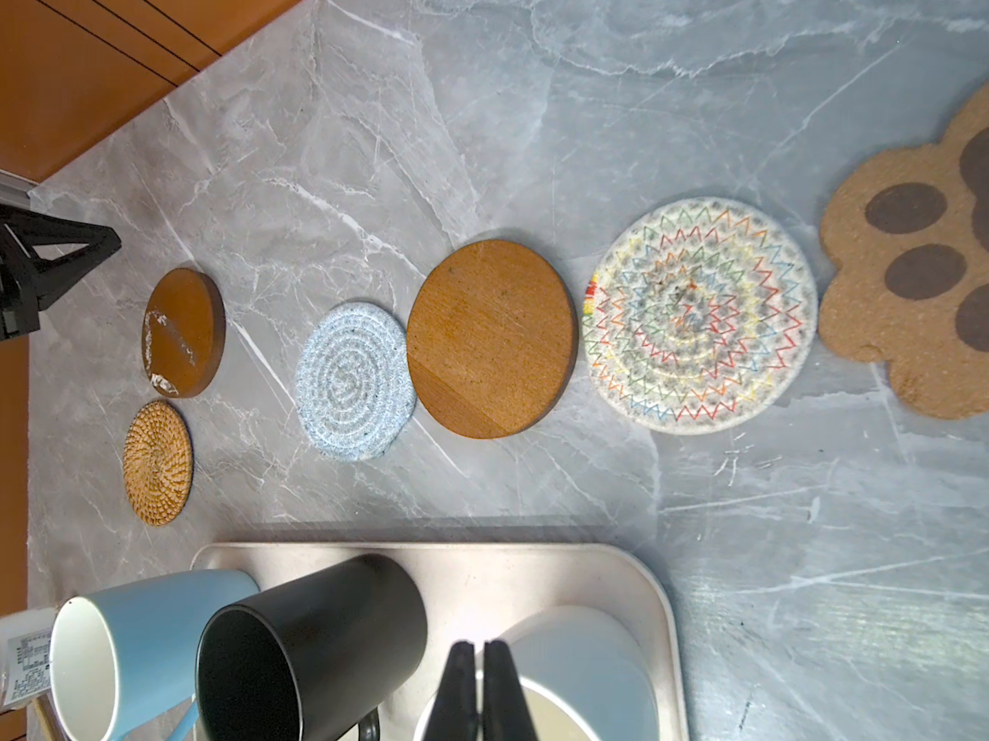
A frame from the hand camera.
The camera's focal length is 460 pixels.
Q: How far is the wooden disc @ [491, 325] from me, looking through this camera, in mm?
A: The camera is 268 mm from the wooden disc @ [491, 325].
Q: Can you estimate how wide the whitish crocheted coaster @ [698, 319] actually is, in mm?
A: Something like 103 mm.
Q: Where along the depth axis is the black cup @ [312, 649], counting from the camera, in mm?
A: That's 222 mm.
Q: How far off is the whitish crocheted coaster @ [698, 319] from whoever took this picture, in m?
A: That's 0.222 m.
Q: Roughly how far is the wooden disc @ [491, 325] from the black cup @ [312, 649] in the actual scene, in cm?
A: The distance is about 18.1 cm.
